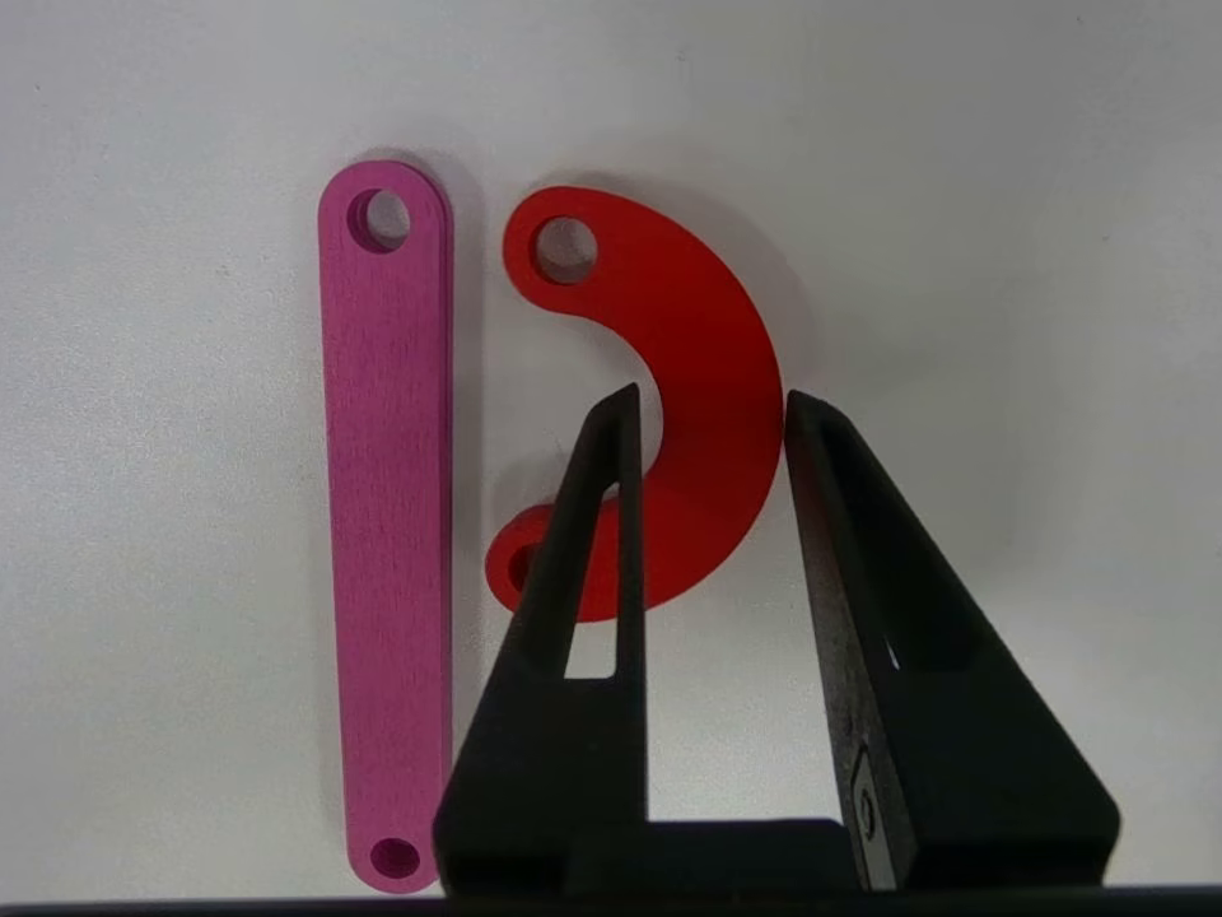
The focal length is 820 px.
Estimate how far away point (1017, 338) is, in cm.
13.0
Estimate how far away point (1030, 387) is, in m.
0.132
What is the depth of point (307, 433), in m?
0.135
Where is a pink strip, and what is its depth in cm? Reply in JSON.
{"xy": [387, 510], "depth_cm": 13.2}
